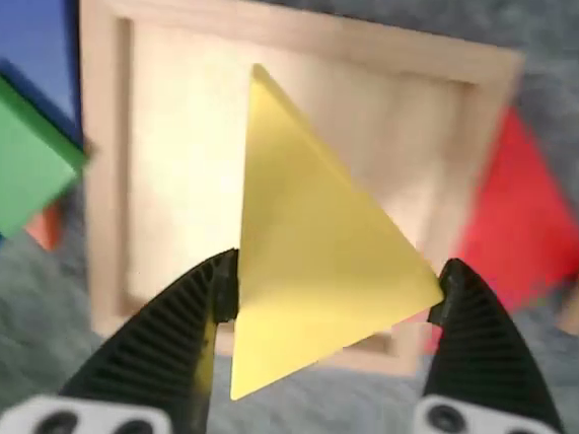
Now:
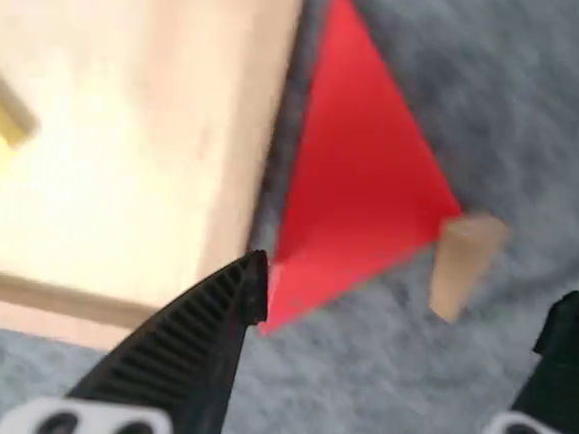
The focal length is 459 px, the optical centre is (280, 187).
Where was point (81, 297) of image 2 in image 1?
hidden
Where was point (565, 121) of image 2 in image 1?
out of view
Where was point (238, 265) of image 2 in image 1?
on the gripper
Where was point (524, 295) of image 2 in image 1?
out of view
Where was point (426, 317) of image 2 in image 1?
[557, 332]
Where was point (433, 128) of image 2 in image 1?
[576, 185]
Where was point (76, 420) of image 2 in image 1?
on the gripper
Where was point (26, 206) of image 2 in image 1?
hidden
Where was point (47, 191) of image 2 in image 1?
hidden
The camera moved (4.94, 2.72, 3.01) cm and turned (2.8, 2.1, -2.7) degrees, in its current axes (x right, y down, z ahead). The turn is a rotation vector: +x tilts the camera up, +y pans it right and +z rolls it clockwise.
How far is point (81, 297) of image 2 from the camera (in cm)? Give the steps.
Match in image 1: hidden, so can't triangulate
Depth ≈ 14.3 cm
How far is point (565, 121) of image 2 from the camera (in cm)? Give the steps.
Match in image 1: out of view, so can't triangulate
Depth ≈ 12.1 cm
